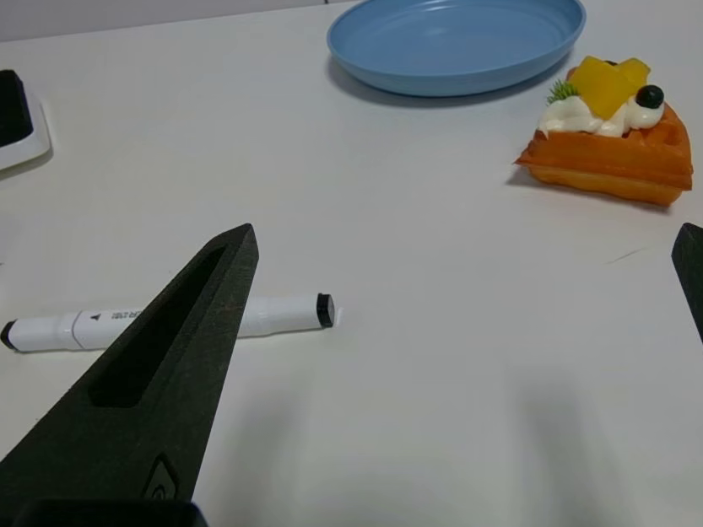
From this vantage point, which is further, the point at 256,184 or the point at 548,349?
the point at 256,184

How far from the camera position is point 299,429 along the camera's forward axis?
0.703 ft

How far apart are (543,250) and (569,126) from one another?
6.6 cm

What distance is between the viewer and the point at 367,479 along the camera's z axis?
0.194 m

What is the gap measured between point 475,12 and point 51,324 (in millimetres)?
411

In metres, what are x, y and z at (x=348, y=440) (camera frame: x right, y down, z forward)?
(-0.001, 0.067, 0.207)

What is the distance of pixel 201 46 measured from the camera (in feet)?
1.793

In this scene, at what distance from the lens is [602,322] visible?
22.1 centimetres

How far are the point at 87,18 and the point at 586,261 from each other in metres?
0.599

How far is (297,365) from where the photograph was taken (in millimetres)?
238

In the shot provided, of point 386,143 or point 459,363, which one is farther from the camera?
point 386,143

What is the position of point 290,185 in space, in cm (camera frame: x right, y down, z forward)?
(-3.6, -4.7, 34.0)

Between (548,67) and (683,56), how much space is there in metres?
0.107

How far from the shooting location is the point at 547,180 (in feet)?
0.948

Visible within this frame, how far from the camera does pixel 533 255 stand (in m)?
0.259

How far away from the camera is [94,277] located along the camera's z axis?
309mm

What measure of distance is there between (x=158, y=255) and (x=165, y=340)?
0.234 meters

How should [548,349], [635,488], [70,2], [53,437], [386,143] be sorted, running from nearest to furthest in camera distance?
[53,437] < [635,488] < [548,349] < [386,143] < [70,2]

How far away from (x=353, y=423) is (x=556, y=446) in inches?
2.98

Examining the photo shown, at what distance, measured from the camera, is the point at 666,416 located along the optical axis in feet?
0.610

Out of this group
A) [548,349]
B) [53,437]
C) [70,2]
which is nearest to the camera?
[53,437]

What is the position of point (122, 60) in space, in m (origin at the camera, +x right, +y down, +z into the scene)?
(-0.216, -0.195, 0.551)
